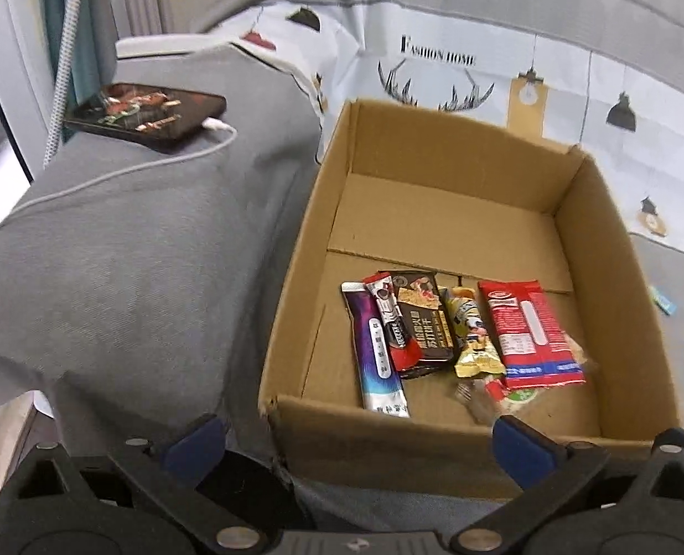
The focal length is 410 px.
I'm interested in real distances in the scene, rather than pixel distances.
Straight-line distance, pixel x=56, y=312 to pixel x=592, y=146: 27.7 inches.
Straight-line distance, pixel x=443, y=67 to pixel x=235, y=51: 13.1 inches.
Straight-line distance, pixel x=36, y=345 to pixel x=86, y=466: 6.4 inches.
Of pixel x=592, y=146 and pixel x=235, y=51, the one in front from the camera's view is pixel x=235, y=51.
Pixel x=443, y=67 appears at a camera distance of 22.6 inches.
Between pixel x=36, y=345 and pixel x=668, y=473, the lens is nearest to pixel x=668, y=473.
